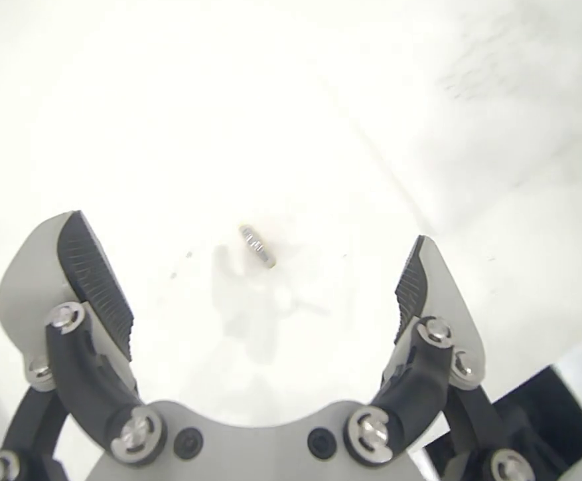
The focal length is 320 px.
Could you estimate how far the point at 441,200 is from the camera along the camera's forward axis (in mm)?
298

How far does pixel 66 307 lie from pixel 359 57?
31.3 centimetres

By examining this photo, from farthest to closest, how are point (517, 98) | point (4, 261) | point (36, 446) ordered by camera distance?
point (517, 98), point (4, 261), point (36, 446)

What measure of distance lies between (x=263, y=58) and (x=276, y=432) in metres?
0.309

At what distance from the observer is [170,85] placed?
285 millimetres

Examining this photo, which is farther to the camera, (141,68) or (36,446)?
(141,68)

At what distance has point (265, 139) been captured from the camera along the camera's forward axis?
289 mm

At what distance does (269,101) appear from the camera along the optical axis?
0.950ft

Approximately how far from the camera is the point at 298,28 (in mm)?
291

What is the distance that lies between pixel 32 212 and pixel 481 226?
420mm

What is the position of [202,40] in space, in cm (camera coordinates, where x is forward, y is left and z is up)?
(28.6, 8.4, 19.3)

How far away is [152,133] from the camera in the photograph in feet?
0.929

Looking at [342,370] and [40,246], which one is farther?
[342,370]

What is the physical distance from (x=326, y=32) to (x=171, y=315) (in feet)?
0.993

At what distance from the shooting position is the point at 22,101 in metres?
0.274

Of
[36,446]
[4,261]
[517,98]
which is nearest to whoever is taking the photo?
[36,446]

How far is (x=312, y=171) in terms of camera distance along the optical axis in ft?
0.957

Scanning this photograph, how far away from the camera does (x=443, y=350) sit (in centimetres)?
8.5

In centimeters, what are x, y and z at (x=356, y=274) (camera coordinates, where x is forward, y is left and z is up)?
(29.5, -5.8, -3.0)

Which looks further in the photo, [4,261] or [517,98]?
[517,98]

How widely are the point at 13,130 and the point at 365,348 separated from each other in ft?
1.297

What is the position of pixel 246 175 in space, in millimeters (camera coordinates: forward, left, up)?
(288, 41, 60)

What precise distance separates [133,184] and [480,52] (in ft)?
1.156
